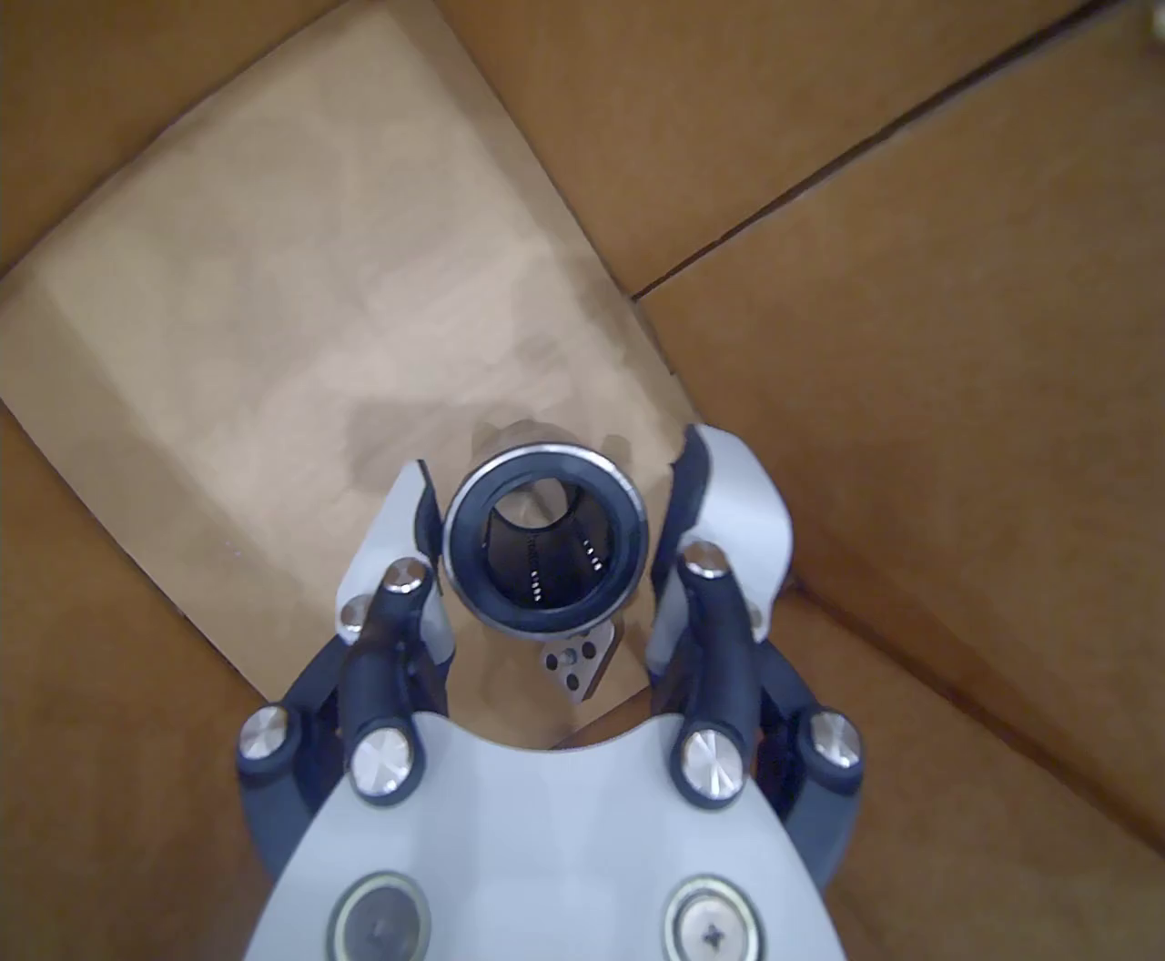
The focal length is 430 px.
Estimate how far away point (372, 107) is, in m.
0.139
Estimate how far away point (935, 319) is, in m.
0.060
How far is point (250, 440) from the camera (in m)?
0.157
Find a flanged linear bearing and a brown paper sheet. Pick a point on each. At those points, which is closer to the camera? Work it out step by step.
Flanged linear bearing: at (488, 600), depth ≈ 10.5 cm
Brown paper sheet: at (272, 274), depth ≈ 14.6 cm
Comparison: 10.5 < 14.6
Closer to the camera: flanged linear bearing
